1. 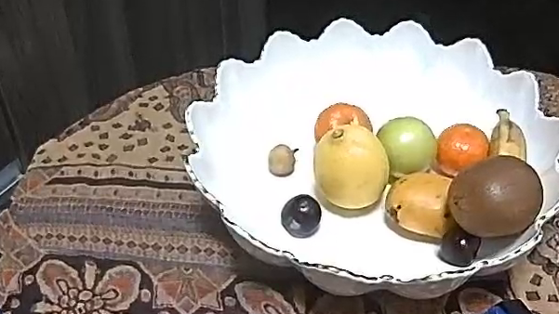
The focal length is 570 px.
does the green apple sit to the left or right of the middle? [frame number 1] Right
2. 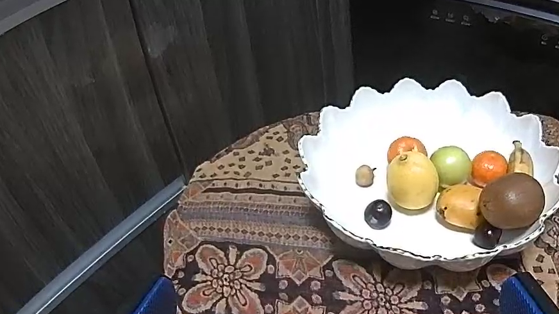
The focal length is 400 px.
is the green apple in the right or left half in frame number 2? Right
